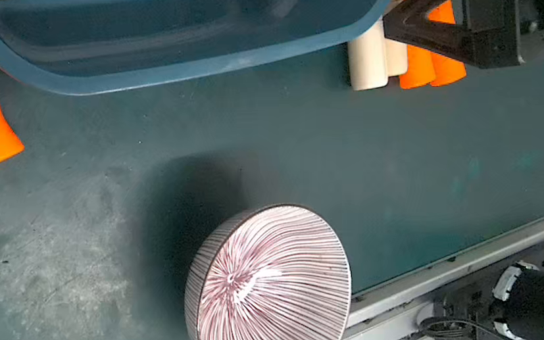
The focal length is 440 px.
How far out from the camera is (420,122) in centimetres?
43.7

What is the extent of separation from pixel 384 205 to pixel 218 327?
0.18 meters

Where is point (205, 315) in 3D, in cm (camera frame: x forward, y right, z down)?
(28.7, -4.3, 8.8)

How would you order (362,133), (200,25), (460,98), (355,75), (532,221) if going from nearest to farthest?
(200,25) → (355,75) → (362,133) → (460,98) → (532,221)

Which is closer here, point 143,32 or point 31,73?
point 31,73

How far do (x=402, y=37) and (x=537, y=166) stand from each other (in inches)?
11.68

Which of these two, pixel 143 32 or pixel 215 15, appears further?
pixel 215 15

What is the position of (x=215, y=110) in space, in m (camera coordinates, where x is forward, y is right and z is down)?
(0.302, -0.039, -0.038)

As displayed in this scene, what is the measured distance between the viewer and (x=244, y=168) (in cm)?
32.1

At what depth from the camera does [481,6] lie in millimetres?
285

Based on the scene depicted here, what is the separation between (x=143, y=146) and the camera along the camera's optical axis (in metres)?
0.27

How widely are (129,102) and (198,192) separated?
0.07 m

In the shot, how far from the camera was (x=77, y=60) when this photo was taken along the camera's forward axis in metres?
0.23

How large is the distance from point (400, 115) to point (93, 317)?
0.29 m

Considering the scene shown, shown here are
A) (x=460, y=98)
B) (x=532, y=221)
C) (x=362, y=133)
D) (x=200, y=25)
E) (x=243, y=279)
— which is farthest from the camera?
(x=532, y=221)

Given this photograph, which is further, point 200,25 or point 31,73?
point 200,25

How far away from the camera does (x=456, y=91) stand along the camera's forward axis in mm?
463

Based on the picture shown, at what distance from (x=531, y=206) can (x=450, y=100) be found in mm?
169

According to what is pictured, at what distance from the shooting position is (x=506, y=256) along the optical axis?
1.716ft

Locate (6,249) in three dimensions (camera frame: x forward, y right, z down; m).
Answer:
(0.218, -0.147, 0.042)

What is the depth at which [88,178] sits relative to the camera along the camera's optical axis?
247mm

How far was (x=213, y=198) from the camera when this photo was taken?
30.7 centimetres

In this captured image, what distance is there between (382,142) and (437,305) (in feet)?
0.52
